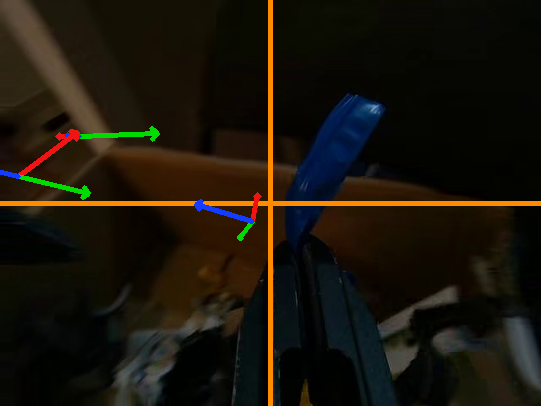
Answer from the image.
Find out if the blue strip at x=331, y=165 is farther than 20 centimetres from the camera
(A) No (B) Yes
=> (A) No
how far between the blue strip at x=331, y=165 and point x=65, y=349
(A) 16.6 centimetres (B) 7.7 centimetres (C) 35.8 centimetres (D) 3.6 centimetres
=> (C) 35.8 centimetres
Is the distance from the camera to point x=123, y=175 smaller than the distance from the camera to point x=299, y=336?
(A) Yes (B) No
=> (B) No
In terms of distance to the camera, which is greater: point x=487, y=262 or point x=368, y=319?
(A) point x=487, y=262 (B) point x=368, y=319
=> (A) point x=487, y=262
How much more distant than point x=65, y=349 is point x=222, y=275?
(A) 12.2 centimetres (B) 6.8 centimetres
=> (A) 12.2 centimetres
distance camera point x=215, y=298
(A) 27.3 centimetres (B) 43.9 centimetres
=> (B) 43.9 centimetres
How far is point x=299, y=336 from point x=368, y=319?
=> 1.6 centimetres.
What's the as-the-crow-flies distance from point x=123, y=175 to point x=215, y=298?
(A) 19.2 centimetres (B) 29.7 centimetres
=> (A) 19.2 centimetres
